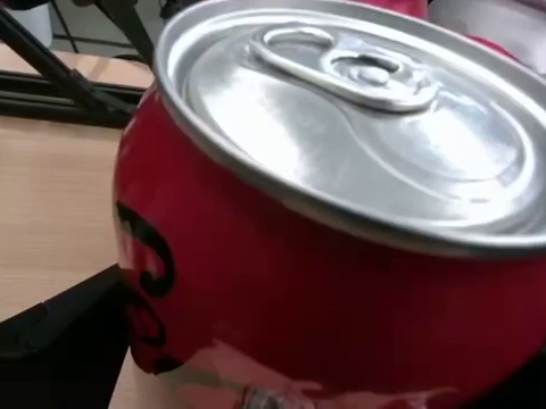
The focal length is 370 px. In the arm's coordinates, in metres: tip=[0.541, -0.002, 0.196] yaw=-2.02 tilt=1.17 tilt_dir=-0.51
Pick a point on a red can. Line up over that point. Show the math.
Red can: pixel (424, 266)
Where the gripper would land: (236, 345)
Gap right in the picture ≈ 0.009 m
Gap up in the picture ≈ -0.037 m, after correcting for the viewing angle (in raw pixels, the point is above the landing spot)
Picture right, in the arm's axes = (cos(yaw), sin(yaw)) = (cos(-2.02), sin(-2.02)) = (-0.434, -0.901)
Picture up, in the arm's axes = (-sin(yaw), cos(yaw)) = (0.901, -0.434)
Move = gap right × picture right + gap up × picture up = 0.009 × (-0.434, -0.901) + (-0.037) × (0.901, -0.434) = (-0.037, 0.008) m
New position = tip + move = (0.541, -0.002) + (-0.037, 0.008) = (0.504, 0.006) m
Distance to move = √((-0.037)² + 0.008²) = 0.038 m
Already lined up (within 0.02 m)? 0.038 ≥ 0.02, so no
